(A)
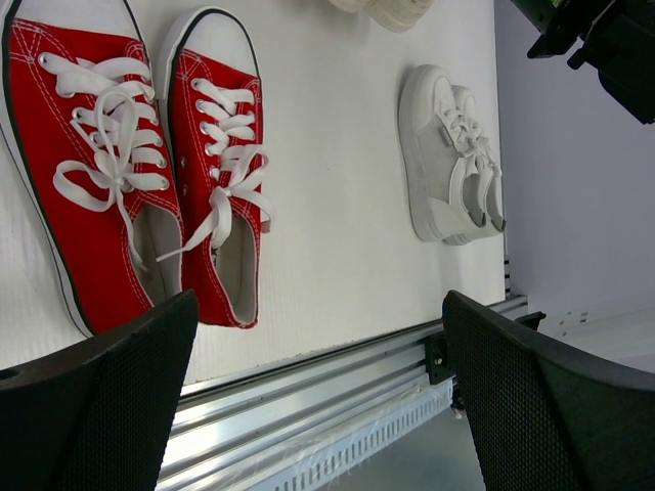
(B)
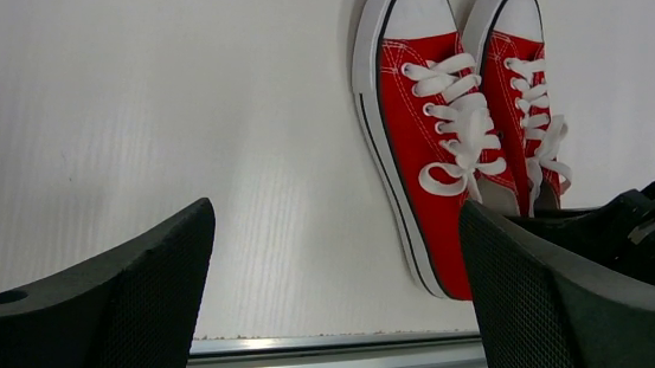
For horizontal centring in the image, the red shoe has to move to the left.
